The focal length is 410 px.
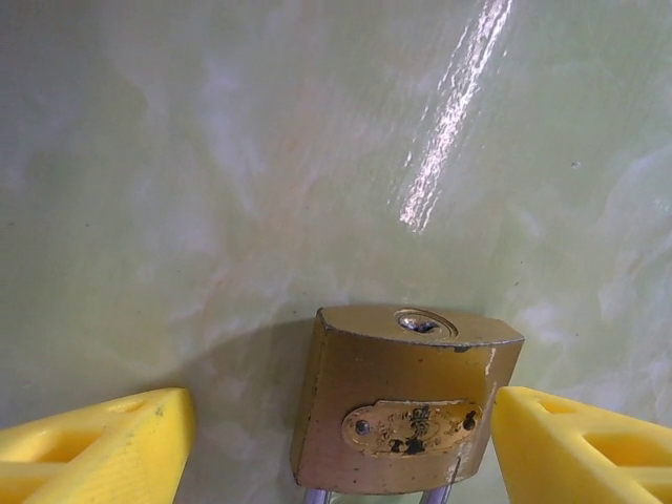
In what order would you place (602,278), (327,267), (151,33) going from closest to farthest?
(151,33), (327,267), (602,278)

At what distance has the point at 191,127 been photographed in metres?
0.075

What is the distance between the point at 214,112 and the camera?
7.5 cm

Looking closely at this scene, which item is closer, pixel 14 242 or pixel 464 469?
pixel 14 242

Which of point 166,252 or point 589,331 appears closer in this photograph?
point 166,252

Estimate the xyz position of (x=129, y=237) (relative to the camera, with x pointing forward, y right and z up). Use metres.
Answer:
(0.078, -0.039, 0.003)

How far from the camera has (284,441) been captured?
0.102 metres

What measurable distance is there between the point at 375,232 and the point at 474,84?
1.46 inches

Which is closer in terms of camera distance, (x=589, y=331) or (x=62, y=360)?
(x=62, y=360)

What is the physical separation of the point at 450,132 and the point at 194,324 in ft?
0.223

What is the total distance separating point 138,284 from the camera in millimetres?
81

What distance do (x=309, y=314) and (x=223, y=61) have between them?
54 millimetres

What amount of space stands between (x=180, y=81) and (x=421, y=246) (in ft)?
0.195

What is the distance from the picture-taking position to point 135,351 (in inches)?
3.36

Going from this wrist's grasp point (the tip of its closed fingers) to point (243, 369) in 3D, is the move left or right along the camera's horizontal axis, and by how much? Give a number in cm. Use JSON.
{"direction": "left", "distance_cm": 2.2}

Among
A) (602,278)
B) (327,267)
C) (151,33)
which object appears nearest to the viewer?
(151,33)

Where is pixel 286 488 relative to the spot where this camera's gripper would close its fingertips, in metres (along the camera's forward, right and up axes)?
(0.012, -0.014, -0.032)

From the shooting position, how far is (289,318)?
92 mm

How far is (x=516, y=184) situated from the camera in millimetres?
95

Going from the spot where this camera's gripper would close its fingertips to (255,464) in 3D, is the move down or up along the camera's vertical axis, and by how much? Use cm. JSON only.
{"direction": "down", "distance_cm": 2.3}

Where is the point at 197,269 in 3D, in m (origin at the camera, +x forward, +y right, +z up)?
(0.083, -0.028, -0.004)

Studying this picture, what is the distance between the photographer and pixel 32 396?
8.3cm

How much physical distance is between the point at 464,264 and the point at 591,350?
5.5cm

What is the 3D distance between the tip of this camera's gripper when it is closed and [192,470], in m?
0.042

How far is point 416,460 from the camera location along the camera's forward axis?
0.091 metres

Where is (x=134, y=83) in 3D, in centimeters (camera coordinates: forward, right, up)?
(7.0, -3.5, 2.9)
